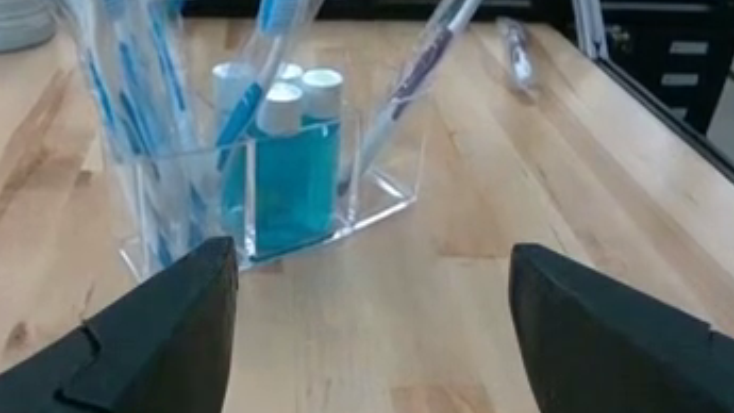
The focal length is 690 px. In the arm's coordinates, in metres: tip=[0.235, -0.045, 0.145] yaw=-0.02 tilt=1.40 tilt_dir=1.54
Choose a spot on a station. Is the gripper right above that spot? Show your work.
Station: pixel (243, 124)
Where the gripper would land: below the picture
Offset right in the picture ≈ -0.041 m
Offset up in the picture ≈ 0.220 m
Picture right, in the arm's axes = (cos(yaw), sin(yaw)) = (cos(-0.02), sin(-0.02)) = (1.000, -0.020)
Picture up, in the arm's axes = (-sin(yaw), cos(yaw)) = (0.020, 1.000)
Move = offset right · picture right + offset up · picture up = -0.041 · (1.000, -0.020) + 0.220 · (0.020, 1.000) = (-0.037, 0.221) m
Goal = tip + move = (0.235, -0.045) + (-0.037, 0.221) = (0.198, 0.176) m
Length of the move = √((-0.037)² + 0.221²) = 0.224 m
Lined up (within 0.02 m)? 0.224 ≥ 0.02, so no
